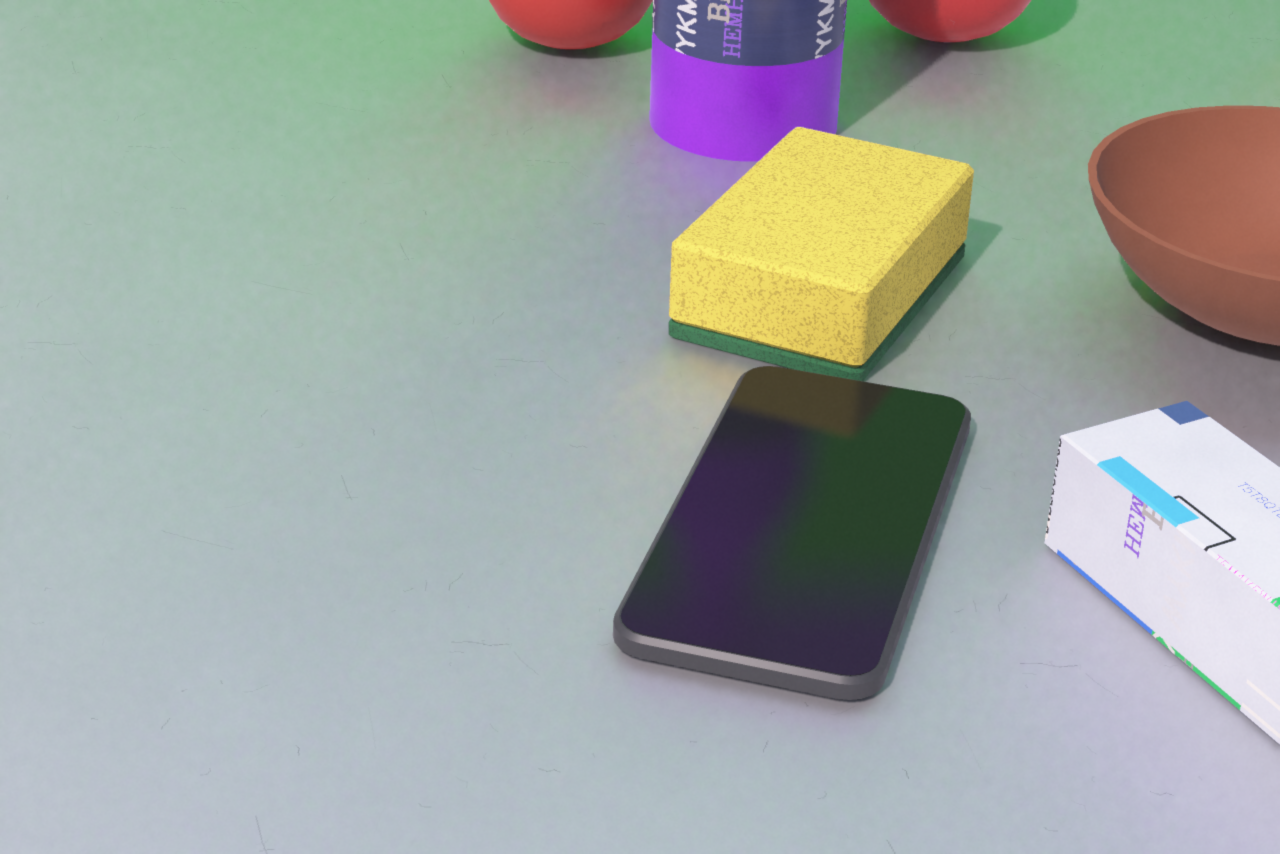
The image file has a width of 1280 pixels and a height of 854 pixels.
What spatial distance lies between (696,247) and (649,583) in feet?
0.508

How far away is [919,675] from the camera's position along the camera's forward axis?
2.037 feet

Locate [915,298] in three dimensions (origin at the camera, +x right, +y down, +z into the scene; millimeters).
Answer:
(94, -44, 786)

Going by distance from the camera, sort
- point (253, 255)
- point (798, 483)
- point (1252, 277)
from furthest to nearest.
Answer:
point (253, 255) > point (1252, 277) > point (798, 483)

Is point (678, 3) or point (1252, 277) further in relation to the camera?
point (678, 3)

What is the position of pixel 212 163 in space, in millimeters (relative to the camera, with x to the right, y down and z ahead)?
(-164, -101, 882)

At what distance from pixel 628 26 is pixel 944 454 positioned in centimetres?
34.0

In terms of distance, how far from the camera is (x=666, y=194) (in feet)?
2.856

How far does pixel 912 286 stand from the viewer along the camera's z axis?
2.553 feet

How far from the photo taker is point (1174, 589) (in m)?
0.624

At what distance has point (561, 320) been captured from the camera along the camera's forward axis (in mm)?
784

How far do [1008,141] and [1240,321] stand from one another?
7.51 inches

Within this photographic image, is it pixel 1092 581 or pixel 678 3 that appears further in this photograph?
pixel 678 3

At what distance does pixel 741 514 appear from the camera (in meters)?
0.670

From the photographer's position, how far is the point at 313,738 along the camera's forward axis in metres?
0.591

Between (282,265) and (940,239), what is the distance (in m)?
0.231

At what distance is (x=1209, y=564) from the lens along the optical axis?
608mm
